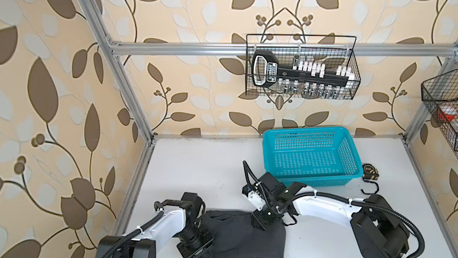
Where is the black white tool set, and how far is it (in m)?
(266, 71), 0.866 m
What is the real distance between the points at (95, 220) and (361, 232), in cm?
81.9
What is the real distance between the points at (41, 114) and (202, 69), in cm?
52.3
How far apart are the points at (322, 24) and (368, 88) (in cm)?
32.7
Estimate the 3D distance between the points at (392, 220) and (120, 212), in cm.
95.4
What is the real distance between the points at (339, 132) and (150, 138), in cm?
84.5
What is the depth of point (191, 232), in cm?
74.1
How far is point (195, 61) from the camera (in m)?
0.985
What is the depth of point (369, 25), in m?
0.887
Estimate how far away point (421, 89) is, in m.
0.884
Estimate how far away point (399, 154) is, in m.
1.191
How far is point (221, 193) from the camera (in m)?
1.046
